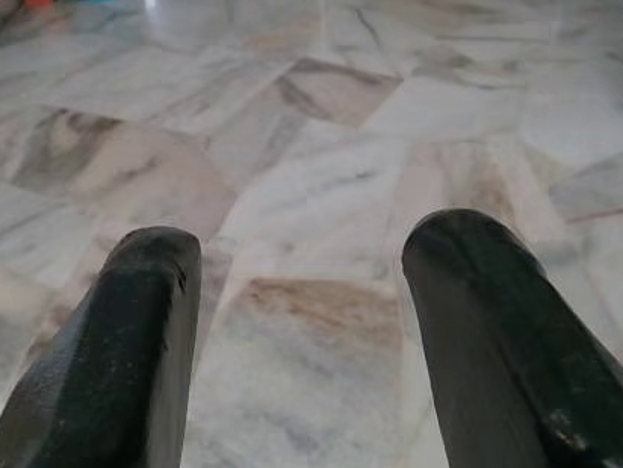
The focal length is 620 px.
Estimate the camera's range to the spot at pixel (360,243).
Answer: Approximately 1096 millimetres
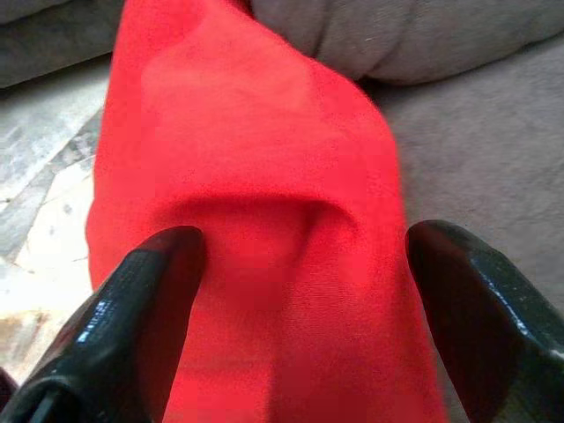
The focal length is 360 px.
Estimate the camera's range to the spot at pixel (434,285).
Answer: Approximately 87 millimetres
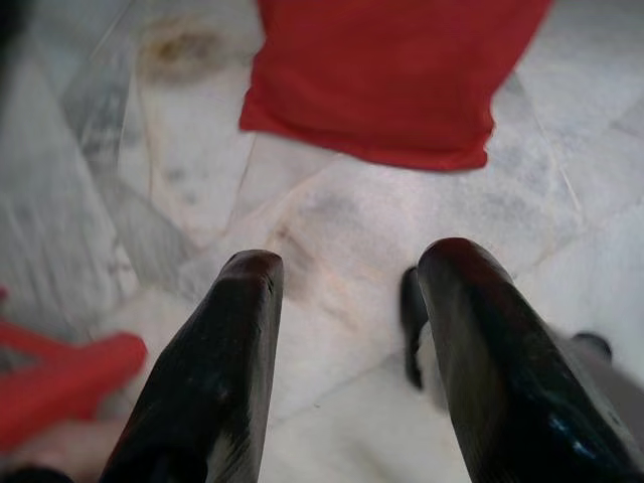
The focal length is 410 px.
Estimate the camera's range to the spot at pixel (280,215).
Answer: Approximately 669 millimetres
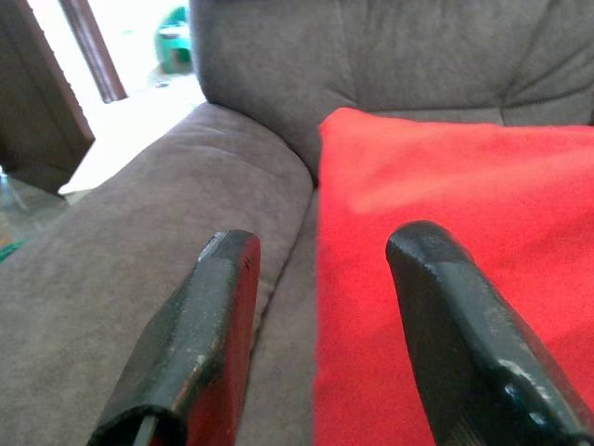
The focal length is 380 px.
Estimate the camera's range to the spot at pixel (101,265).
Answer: Approximately 371 millimetres
